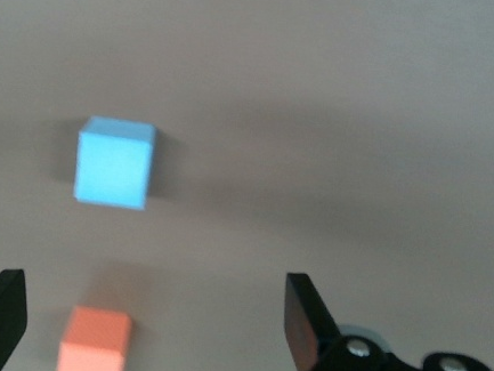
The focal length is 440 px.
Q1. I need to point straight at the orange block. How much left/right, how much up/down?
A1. Left 0.08 meters / down 0.19 meters.

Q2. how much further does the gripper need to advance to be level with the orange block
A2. About 0.25 meters.

